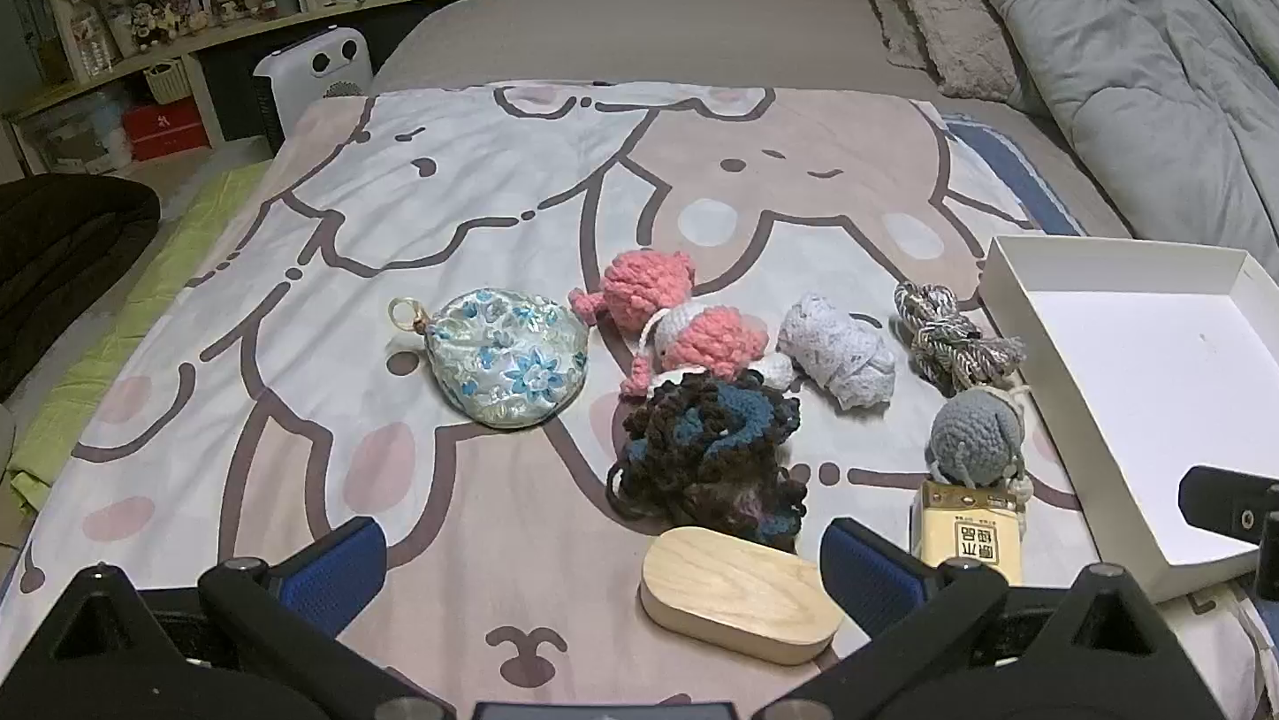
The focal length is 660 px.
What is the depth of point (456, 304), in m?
0.38
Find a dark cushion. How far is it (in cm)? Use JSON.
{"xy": [72, 220], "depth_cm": 80.7}
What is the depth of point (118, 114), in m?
1.19
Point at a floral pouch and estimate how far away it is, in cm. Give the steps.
Position in the image: (508, 356)
Opposite edges: (428, 358), (587, 358)
Apparent span = 587 - 428 = 159 px
Real span: about 8.9 cm
Depth = focal length * real span / apparent span = 660 * 8.9 / 159 = 36.9 cm
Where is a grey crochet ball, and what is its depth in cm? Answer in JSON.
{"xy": [975, 440], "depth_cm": 30.2}
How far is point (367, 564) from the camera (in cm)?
12.6
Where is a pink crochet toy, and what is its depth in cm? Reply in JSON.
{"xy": [646, 288], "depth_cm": 38.3}
